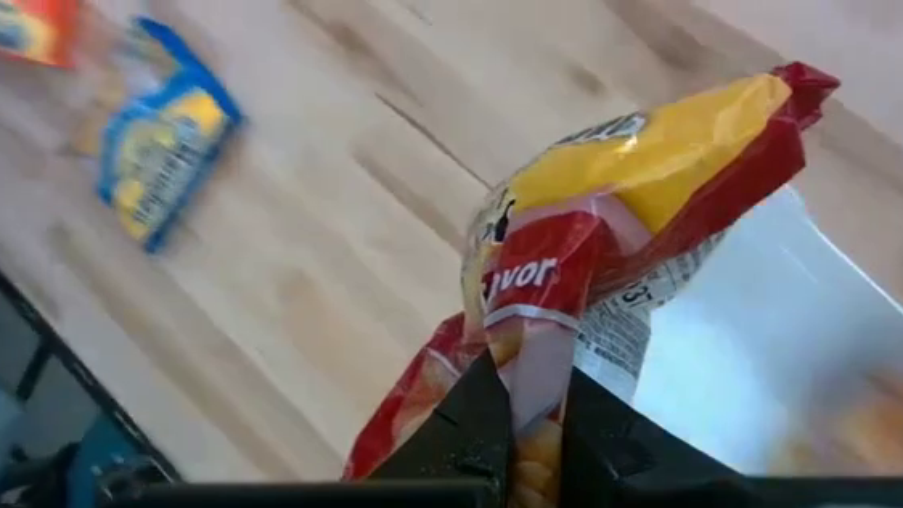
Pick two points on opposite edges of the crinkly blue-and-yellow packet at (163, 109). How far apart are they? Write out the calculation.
True size ≈ 12.9 cm
Edge pixels: (107, 201), (195, 59)
Size in the image = √((195 - 107)² + (201 - 59)²) = 167 px
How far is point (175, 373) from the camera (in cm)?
43.6
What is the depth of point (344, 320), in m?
0.37
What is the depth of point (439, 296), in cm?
34.2
